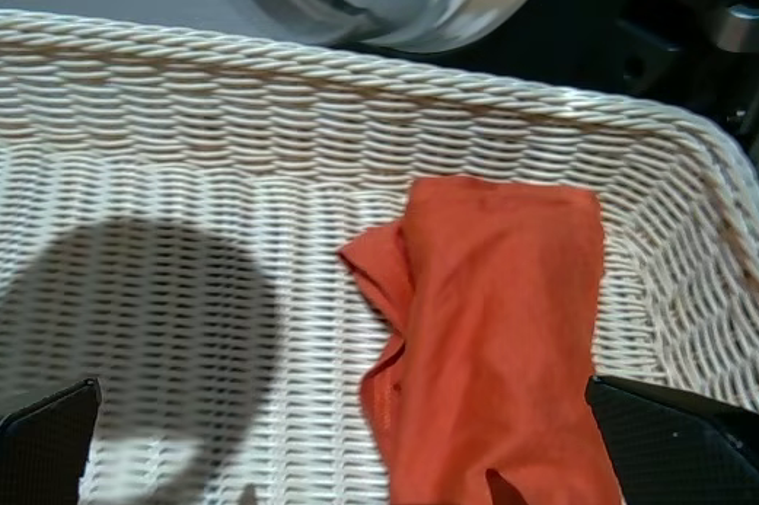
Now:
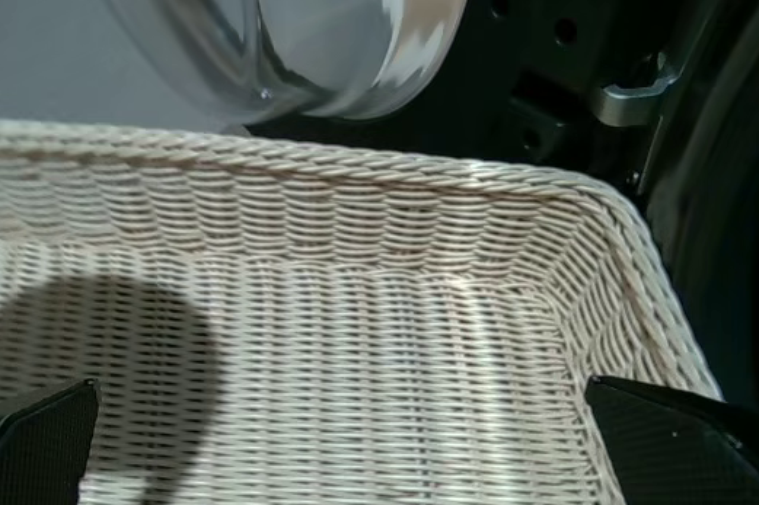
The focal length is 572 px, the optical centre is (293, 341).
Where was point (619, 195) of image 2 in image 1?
[722, 133]
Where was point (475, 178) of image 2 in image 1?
[570, 107]
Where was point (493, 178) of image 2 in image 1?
[589, 108]
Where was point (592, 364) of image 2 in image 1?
[677, 311]
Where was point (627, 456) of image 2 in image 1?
on the gripper
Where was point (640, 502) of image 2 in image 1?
on the gripper
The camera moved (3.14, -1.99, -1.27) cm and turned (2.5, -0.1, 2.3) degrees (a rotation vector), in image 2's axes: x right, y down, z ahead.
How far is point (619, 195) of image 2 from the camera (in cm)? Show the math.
In image 1: (722, 133)
Lens distortion: small
With the camera's turn undone = (722, 133) rotated by (-2.5, 0.1, -2.3) degrees = (709, 144)
Parallax in x = 709 - 619 = 90 px
Pixels from centre = 709 - 293 = 416 px
Depth = (focal length × move right - pixels from centre × move ahead) / parallax = (572 × 3.14 - 416 × (-1.27)) / 90 = (1796.08 - (-528.32)) / 90 = 2324.4 / 90 = 25.8 cm
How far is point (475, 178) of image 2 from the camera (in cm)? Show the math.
In image 1: (570, 107)
Lens distortion: small
With the camera's turn undone = (570, 107) rotated by (-2.5, 0.1, -2.3) degrees = (558, 125)
Parallax in x = 558 - 475 = 83 px
Pixels from centre = 558 - 293 = 265 px
Depth = (focal length × move right - pixels from centre × move ahead) / parallax = (572 × 3.14 - 265 × (-1.27)) / 83 = (1796.08 - (-336.55)) / 83 = 2132.63 / 83 = 25.7 cm
